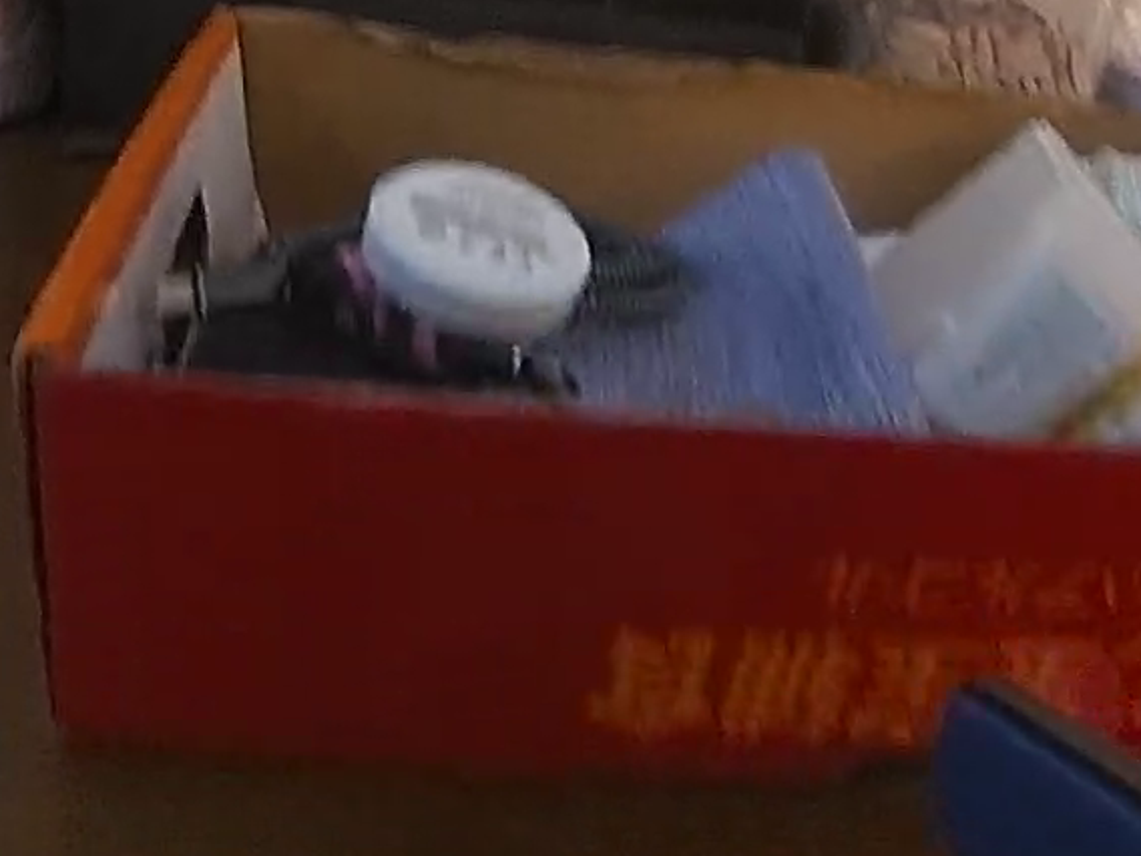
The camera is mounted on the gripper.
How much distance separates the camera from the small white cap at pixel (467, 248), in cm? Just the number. 26.2
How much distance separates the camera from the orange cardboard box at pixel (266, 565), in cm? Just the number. 21.7
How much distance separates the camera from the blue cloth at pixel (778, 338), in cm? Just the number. 30.6
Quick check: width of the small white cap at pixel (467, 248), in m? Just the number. 0.040
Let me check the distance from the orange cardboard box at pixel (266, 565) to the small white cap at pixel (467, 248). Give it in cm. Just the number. 7.3
